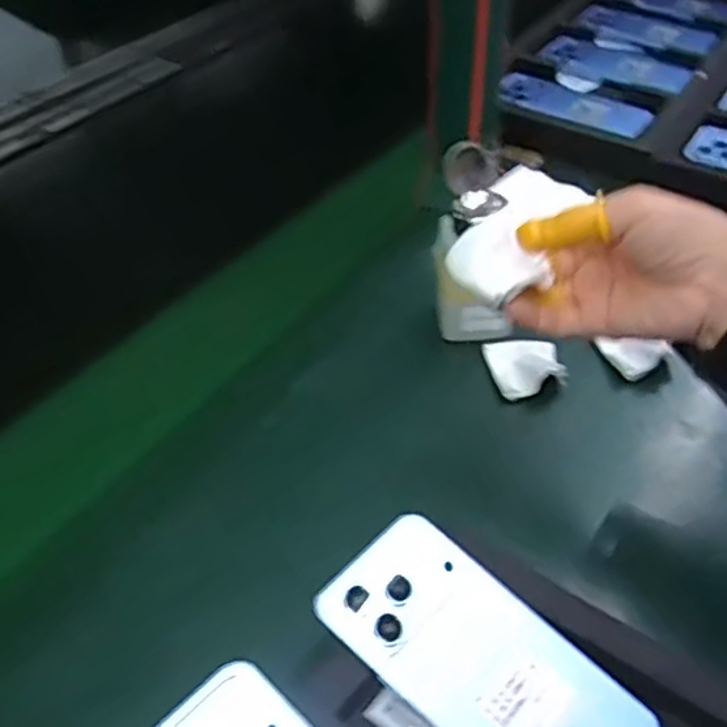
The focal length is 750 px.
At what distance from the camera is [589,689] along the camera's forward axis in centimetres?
34.0

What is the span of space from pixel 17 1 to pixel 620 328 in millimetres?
1375

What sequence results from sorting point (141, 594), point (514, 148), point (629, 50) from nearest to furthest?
1. point (141, 594)
2. point (514, 148)
3. point (629, 50)

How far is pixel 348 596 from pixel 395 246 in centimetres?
32.5

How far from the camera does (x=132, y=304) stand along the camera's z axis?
1.218m

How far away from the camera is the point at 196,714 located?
0.320m

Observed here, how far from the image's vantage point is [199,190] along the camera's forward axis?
1.308 m

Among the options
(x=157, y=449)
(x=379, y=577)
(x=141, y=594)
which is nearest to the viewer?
(x=379, y=577)

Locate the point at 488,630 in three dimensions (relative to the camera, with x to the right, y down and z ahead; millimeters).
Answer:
(62, 133, 358)

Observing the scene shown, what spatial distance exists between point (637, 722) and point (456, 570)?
111 millimetres

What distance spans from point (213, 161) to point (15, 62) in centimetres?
31.1

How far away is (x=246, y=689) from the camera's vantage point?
328 millimetres

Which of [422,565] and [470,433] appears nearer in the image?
[422,565]

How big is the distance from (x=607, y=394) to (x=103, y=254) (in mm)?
922

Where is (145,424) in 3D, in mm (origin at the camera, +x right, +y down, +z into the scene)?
(-136, 40, 483)

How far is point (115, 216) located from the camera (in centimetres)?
122.3

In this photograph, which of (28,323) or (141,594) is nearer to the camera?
(141,594)

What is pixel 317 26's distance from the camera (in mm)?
1302

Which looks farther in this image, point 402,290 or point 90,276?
point 90,276

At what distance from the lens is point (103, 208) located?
122.2 cm

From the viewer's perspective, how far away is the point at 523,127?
2.422 ft

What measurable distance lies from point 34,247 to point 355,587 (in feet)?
3.248

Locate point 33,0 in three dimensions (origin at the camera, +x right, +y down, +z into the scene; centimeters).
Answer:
(-55.9, -61.5, 139.4)
